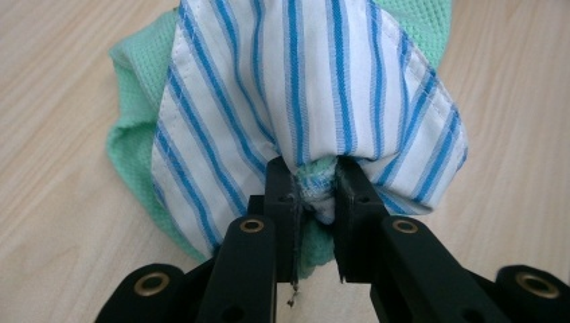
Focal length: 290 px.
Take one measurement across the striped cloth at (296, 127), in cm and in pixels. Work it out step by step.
True span ≈ 10.7 cm
Endpoints: (157, 127), (463, 127)
Span in pixels = 463 - 157 = 306 px
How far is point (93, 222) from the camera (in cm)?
14.1
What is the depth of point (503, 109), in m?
0.183
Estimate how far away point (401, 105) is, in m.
0.090
